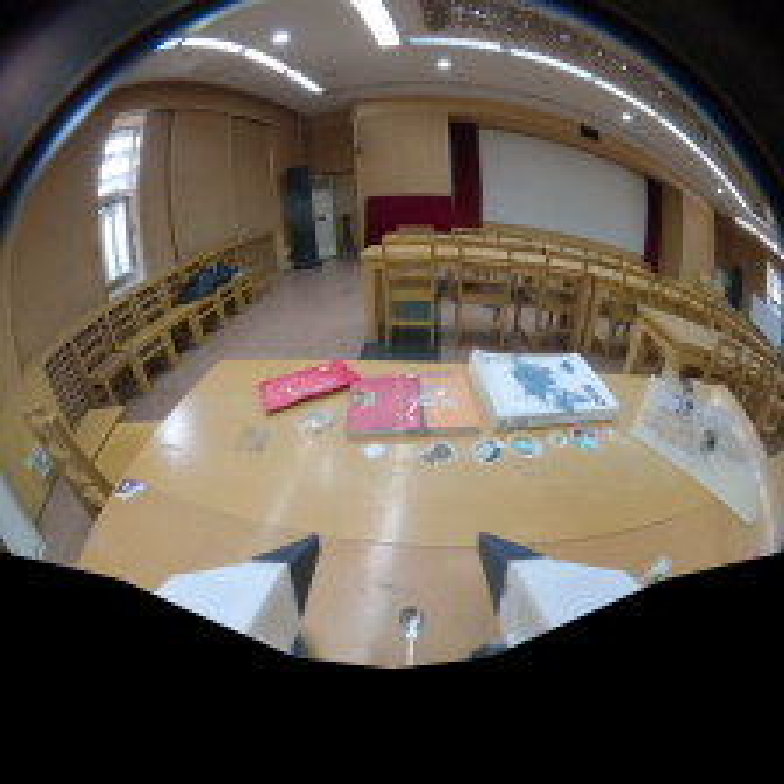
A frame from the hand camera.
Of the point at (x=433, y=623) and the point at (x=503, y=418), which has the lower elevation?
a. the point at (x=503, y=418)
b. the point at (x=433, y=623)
b

